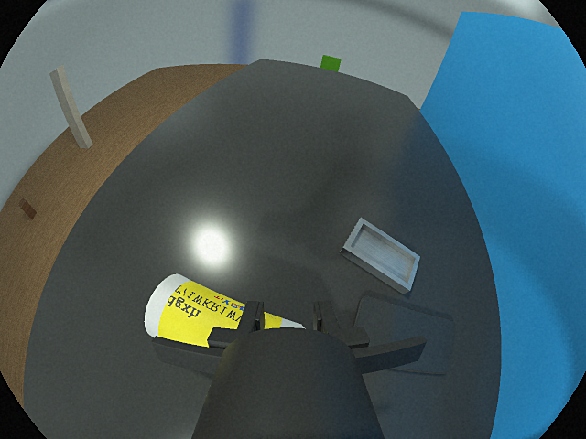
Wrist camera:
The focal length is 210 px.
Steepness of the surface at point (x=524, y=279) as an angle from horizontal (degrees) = 90°
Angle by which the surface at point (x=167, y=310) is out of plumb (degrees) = 87°
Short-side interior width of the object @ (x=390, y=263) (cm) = 4.2 cm
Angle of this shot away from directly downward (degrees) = 35°
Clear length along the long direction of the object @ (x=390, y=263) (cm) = 8.7 cm
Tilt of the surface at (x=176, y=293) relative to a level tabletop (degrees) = 26°
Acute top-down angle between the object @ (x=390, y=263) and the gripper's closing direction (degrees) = 35°
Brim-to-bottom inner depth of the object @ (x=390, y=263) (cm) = 0.8 cm
